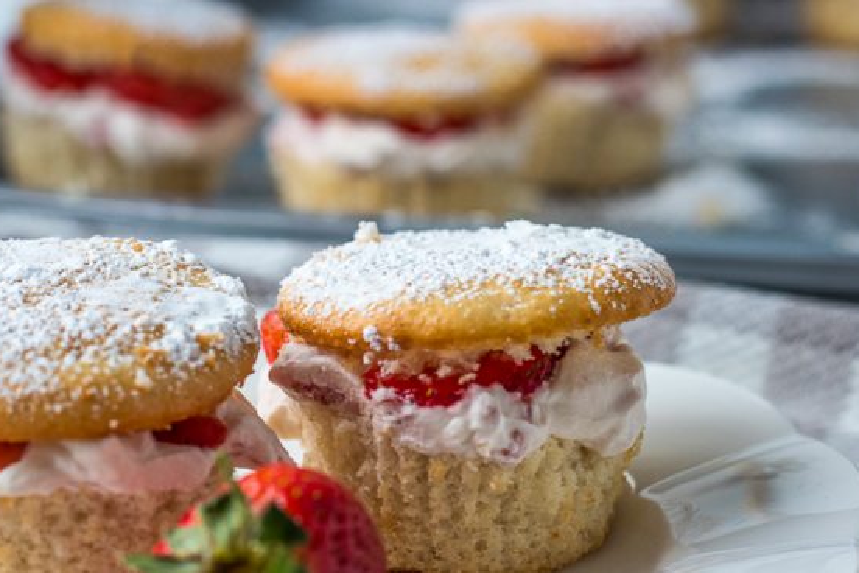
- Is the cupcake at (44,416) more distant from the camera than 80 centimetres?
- No
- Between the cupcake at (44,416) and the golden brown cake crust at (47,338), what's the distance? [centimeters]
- ~1.6 centimetres
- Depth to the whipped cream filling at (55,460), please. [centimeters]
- It's 37.8 centimetres away.
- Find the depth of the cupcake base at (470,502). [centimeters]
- That's 41.1 centimetres.
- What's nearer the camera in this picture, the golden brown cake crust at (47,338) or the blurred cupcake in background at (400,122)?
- The golden brown cake crust is nearer the lens.
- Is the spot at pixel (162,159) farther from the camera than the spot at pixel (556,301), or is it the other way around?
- The spot at pixel (162,159) lies farther out.
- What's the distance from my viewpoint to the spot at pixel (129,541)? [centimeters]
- Depth: 38.9 centimetres.
